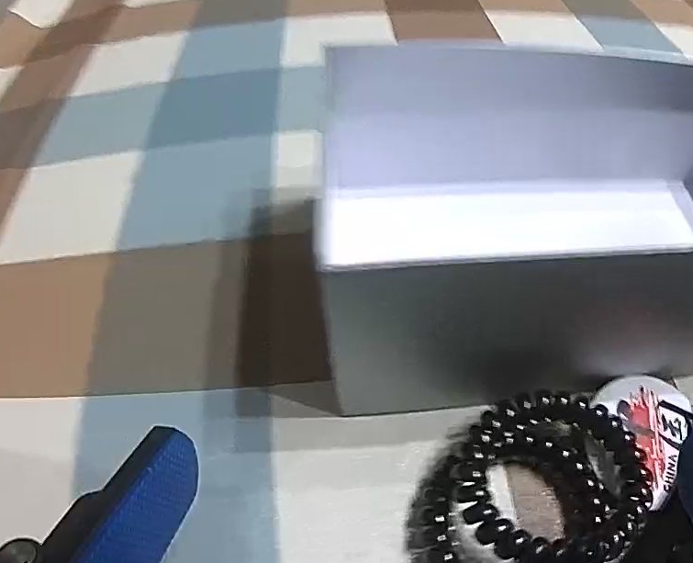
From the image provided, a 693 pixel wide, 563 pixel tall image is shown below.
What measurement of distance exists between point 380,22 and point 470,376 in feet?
0.82

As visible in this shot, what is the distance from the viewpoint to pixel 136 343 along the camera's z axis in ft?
0.59

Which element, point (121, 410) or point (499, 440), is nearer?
point (499, 440)

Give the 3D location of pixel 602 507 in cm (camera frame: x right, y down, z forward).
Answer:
(6.6, 6.1, 13.0)

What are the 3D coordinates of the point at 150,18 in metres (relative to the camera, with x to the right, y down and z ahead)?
(-0.142, -0.178, 0.346)

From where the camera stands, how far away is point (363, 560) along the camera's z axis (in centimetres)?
13.4

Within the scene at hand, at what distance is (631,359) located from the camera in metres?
0.15

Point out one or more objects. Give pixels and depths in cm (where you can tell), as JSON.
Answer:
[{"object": "round badge", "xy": [652, 426], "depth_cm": 14.4}, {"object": "black spiral hair tie", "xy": [528, 520]}, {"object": "open grey box", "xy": [582, 280], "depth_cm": 12.0}]

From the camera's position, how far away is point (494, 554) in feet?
0.42

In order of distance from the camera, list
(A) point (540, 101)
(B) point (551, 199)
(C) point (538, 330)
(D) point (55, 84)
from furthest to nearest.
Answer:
(D) point (55, 84) > (B) point (551, 199) > (A) point (540, 101) > (C) point (538, 330)

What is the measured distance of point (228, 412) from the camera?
16.3 cm

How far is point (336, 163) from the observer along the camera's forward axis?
207 mm

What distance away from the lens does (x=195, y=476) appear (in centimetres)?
11.2

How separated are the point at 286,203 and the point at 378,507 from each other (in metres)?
0.12

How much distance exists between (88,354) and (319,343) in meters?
0.08

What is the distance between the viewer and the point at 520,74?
18.2cm

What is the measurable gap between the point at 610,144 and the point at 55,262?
227 millimetres
